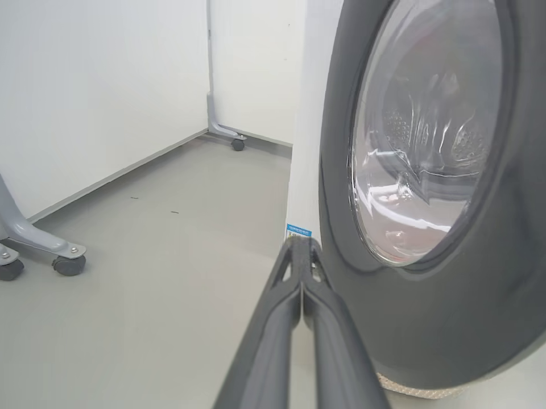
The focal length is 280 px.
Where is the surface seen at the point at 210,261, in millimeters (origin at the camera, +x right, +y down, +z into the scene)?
(-140, 131, 649)

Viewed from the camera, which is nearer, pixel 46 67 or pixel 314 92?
pixel 314 92

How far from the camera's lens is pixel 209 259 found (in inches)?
25.74

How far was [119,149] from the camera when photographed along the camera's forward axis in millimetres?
953

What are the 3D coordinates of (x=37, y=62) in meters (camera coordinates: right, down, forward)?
(-0.531, -0.321, 0.675)

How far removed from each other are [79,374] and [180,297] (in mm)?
188

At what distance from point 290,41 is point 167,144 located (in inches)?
23.75

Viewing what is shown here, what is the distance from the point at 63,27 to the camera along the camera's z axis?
27.46 inches

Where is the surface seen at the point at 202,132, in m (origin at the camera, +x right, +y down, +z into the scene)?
(-0.312, -0.329, 1.321)

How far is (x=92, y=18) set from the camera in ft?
2.452

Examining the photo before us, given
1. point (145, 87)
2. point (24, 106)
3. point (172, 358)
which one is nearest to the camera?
point (172, 358)

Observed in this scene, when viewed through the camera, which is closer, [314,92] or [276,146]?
[314,92]

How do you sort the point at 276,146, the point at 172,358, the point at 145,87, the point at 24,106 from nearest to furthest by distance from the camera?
the point at 172,358
the point at 24,106
the point at 145,87
the point at 276,146

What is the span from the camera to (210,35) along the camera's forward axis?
1147 millimetres

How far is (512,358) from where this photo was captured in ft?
0.371

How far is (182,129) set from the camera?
3.916 feet

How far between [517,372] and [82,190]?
3.927 ft

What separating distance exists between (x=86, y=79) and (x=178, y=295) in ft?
2.087

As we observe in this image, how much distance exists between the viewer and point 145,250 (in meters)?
0.652

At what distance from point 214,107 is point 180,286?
0.948 meters

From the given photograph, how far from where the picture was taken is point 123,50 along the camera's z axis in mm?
856

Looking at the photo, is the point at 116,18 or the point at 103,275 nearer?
the point at 103,275

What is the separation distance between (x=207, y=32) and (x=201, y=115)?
0.323 metres
